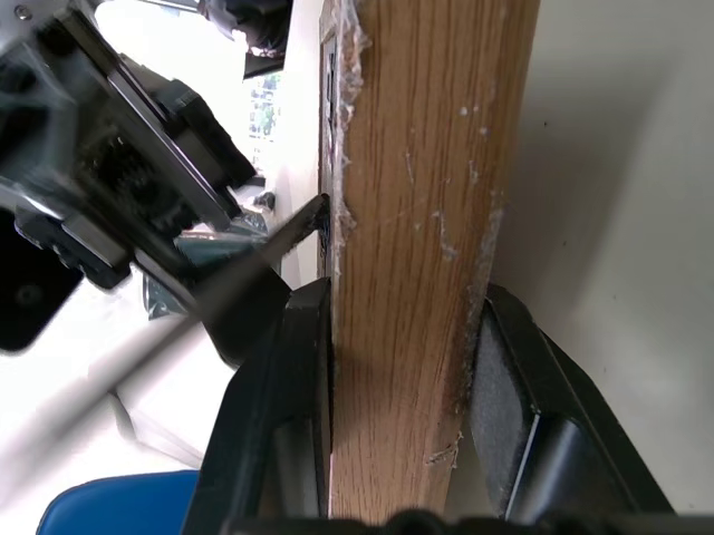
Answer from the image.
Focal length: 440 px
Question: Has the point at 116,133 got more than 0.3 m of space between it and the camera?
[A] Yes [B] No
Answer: B

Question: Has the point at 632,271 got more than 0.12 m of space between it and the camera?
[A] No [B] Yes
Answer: A

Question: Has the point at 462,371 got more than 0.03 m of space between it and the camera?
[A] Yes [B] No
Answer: A

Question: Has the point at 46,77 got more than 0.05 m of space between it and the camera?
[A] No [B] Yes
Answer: B

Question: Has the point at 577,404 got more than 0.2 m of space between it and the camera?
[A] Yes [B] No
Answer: B

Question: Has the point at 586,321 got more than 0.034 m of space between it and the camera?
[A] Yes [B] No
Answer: A

